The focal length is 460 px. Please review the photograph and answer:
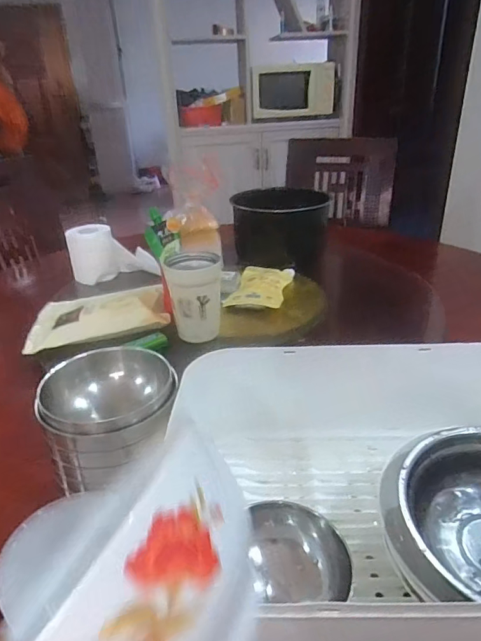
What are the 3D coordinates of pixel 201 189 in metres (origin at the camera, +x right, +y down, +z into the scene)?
(-0.217, -0.725, 2.526)

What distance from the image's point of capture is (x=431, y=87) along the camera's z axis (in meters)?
2.246

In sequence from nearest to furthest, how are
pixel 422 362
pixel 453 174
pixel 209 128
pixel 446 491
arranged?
pixel 446 491 < pixel 422 362 < pixel 453 174 < pixel 209 128

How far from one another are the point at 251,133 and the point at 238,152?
11.7 centimetres

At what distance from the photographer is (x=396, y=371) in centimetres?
55.8

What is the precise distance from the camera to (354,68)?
2307mm

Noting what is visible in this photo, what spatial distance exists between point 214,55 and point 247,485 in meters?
2.392

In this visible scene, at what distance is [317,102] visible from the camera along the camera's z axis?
2.436 m

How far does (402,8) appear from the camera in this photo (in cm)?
206.6

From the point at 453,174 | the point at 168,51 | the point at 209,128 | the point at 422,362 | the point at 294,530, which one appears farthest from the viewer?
the point at 209,128

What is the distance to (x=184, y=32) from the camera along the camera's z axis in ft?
7.231

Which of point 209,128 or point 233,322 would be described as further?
point 209,128

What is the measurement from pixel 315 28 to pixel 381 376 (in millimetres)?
2337

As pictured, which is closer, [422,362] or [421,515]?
[421,515]

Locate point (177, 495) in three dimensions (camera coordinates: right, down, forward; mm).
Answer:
(-21, 58, 151)

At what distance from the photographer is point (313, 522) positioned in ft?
1.221

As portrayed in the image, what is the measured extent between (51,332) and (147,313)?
0.165 metres

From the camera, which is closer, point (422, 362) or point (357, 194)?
point (422, 362)

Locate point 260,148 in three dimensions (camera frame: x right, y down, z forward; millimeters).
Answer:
(108, -928, 2456)

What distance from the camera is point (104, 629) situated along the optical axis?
0.127 m

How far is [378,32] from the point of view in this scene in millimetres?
2168

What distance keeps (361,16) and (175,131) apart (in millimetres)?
1041

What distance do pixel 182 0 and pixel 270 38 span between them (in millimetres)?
463
